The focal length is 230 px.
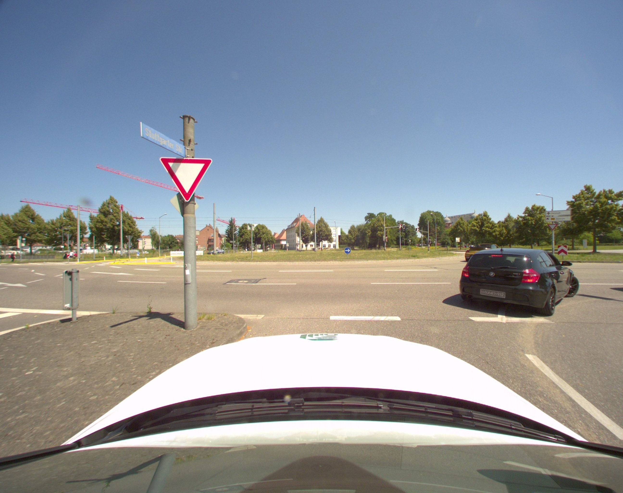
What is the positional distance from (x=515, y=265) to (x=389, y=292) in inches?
124

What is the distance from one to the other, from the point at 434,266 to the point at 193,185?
14245 mm

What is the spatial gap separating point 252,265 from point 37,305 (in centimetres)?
1147

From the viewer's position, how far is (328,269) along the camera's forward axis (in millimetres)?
14134

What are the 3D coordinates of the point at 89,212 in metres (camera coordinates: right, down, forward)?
(-53.95, -7.57, 55.50)

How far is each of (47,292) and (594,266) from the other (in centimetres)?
2695

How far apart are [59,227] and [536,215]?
351ft

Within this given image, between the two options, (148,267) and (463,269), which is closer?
(463,269)

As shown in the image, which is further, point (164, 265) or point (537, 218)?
point (537, 218)

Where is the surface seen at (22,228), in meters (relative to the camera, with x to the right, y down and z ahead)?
(-68.57, -3.79, 54.53)

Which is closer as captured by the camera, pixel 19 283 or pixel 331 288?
pixel 331 288

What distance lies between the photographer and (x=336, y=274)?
39.4 ft

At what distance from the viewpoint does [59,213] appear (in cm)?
5639

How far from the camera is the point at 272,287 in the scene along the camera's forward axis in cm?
849

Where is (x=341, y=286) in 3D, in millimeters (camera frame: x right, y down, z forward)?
(943, 1477, 8440)

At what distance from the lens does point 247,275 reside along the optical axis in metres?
11.8

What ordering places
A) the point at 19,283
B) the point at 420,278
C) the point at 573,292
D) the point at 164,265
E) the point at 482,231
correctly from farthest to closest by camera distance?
the point at 482,231 → the point at 164,265 → the point at 19,283 → the point at 420,278 → the point at 573,292

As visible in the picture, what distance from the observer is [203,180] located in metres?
4.04

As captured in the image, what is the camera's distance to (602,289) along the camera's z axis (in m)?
7.41

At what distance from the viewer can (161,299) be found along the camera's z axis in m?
6.96

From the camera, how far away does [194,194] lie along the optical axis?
13.6 ft

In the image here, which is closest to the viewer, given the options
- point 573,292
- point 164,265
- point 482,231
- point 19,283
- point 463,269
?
point 463,269

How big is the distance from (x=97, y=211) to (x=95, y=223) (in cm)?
397
